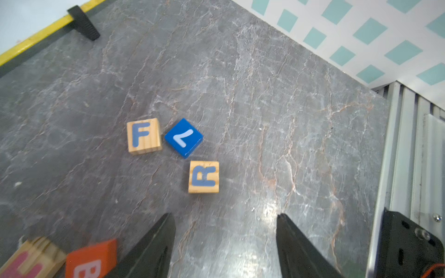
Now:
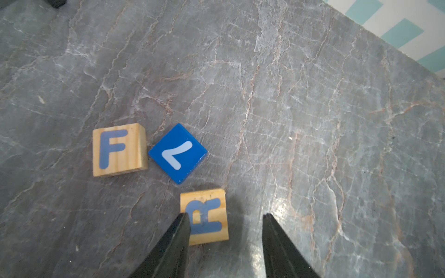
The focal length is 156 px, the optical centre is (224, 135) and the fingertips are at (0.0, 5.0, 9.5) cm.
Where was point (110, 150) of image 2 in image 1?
[139, 135]
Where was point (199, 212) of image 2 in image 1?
[201, 173]
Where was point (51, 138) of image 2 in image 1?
[94, 130]
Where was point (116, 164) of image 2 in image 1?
[144, 144]
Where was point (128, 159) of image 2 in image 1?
[151, 141]
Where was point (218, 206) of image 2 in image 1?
[214, 171]
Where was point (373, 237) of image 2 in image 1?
[316, 193]
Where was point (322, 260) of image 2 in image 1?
[281, 207]
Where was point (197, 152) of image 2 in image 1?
[197, 136]
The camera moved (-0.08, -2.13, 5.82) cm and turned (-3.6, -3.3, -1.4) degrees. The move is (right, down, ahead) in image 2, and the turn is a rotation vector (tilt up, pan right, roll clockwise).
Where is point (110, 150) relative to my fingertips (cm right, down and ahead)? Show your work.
In image 1: (139, 135)
Lens distortion: small
Without the rotation = (139, 135) rotated by (3.6, 3.3, 1.4) degrees = (150, 123)
Disparity in x = 150 - 110 = 40 px
Pixels from centre = 150 - 224 = -74 px
Depth = (focal length × move right - pixels from centre × move ahead) / disparity = (156 × (-0.08) - (-74) × 5.82) / 40 = (-12.48 - (-430.68)) / 40 = 418.2 / 40 = 10.5 cm
Right of the camera = (x - centre x) × depth / focal length = (110 - 224) × 10.5 / 156 = -7.7 cm
Down from the camera = (y - centre y) × depth / focal length = (150 - 135) × 10.5 / 156 = 1.0 cm
From the fingertips = (right, down, depth) - fingertips = (-7.7, 1.0, 10.5) - (0.0, 5.0, 9.5) = (-7.7, -4.0, 1.0) cm
Is that point where the fingertips would close? no
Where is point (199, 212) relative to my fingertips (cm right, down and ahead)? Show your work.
In image 1: (201, 173)
Lens distortion: small
Without the rotation = (201, 173) rotated by (3.6, 3.3, 1.4) degrees = (210, 162)
Disparity in y = 162 - 212 = -50 px
Pixels from centre = 162 - 135 = 27 px
Depth = (focal length × move down - pixels from centre × move ahead) / disparity = (156 × (-2.13) - 27 × 5.82) / (-50) = (-332.28 - 157.14) / (-50) = -489.42 / (-50) = 9.8 cm
Right of the camera ≈ -1.5 cm
Down from the camera ≈ 4.6 cm
From the fingertips = (right, down, depth) - fingertips = (-1.5, 4.6, 9.8) - (0.0, 5.0, 9.5) = (-1.5, -0.4, 0.3) cm
Is that point where the fingertips would close? yes
